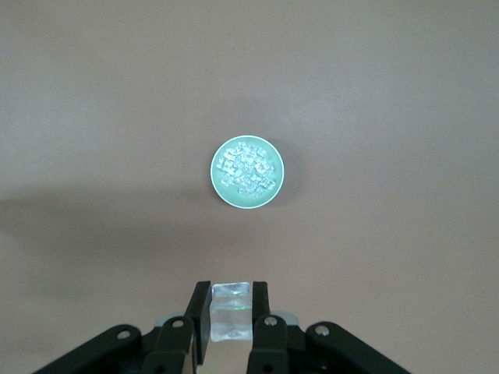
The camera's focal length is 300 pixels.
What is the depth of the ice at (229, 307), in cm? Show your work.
Real span ≈ 2.5 cm
Endpoints: (229, 283), (231, 338)
Span in the image = √((231 − 229)² + (338 − 283)²) = 55 px
Depth = focal length × real span ÷ span in the image = 300 × 2.5 ÷ 55 = 13.6 cm
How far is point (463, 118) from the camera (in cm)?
56.8
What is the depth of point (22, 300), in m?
0.67
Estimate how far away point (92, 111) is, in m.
0.60
